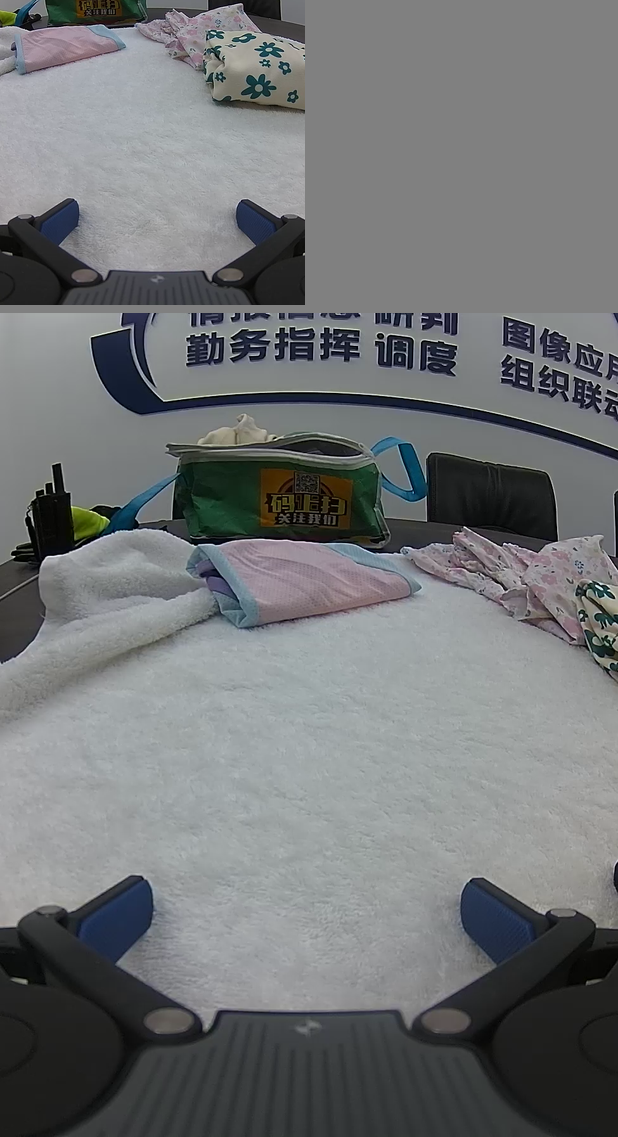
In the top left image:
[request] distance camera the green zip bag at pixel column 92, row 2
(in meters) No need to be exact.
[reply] 0.52 m
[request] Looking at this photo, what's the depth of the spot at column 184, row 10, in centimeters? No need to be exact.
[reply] 78 cm
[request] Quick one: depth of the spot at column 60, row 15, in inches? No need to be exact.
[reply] 22 in
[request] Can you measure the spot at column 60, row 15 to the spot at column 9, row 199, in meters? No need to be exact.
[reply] 0.57 m
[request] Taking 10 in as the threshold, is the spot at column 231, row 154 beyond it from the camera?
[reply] No
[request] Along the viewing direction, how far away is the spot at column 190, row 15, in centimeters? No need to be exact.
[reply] 70 cm
